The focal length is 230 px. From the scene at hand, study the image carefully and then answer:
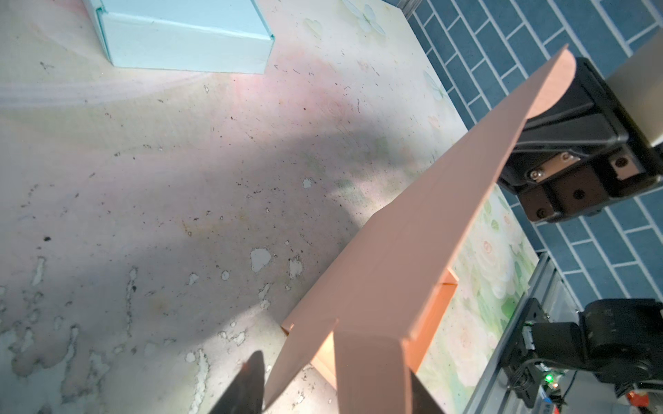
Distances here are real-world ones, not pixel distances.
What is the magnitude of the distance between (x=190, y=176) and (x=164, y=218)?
0.041 meters

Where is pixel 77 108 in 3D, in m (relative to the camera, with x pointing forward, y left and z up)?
(0.180, 0.189, 0.086)

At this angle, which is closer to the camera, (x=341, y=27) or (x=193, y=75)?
(x=193, y=75)

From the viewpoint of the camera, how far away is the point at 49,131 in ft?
0.546

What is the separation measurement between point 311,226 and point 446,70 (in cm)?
68.4

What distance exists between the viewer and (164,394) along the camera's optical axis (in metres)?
0.151

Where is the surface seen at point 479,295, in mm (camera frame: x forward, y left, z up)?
(379, -257, -105)

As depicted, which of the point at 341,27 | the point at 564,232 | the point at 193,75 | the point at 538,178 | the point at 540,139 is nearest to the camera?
the point at 540,139

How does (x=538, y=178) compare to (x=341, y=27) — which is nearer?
(x=538, y=178)

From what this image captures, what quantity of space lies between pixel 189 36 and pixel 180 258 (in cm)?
18.8

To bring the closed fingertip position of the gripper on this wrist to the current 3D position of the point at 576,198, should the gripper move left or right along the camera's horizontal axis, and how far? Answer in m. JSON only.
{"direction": "right", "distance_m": 0.192}

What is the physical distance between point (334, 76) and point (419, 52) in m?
0.388

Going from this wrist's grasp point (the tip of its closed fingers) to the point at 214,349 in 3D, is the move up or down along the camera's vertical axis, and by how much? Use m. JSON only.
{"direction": "down", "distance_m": 0.035}

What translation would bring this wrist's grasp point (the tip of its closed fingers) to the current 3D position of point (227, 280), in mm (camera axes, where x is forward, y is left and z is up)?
(99, 79, 9)

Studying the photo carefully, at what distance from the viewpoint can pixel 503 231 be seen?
50.6 centimetres

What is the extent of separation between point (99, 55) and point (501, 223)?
68.4cm

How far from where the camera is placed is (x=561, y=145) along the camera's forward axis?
0.149 m

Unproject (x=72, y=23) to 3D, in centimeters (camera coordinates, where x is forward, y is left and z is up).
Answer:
(19.8, 21.1, 16.1)

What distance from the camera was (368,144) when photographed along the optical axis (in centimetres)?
35.6

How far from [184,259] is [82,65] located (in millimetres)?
173

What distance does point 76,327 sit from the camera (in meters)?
0.142

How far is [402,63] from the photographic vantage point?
52.6cm

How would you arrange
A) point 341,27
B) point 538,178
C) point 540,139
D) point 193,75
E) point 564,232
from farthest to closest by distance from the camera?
point 564,232
point 341,27
point 193,75
point 538,178
point 540,139

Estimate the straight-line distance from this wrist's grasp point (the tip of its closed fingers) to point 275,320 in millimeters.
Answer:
118

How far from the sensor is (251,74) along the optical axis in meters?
0.282

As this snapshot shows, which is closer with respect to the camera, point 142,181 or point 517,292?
point 142,181

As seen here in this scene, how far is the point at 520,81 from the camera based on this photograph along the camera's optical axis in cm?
55.1
